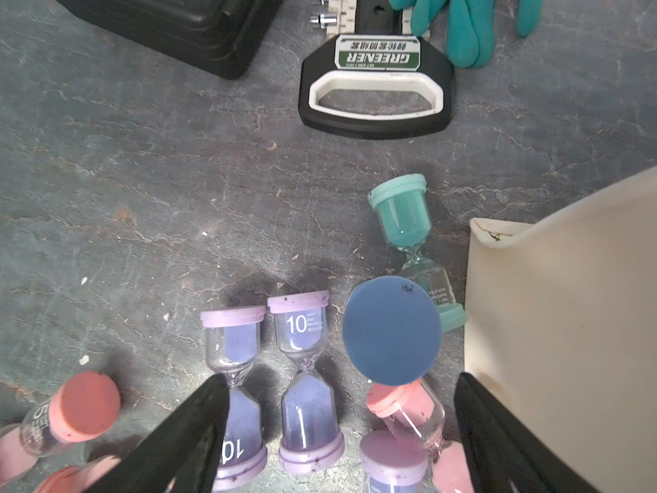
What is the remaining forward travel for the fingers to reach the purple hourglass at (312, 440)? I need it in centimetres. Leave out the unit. 3.9
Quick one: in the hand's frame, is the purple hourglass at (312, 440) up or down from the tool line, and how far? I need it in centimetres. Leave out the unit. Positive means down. 9.4
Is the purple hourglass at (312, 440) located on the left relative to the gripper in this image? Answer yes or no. Yes.
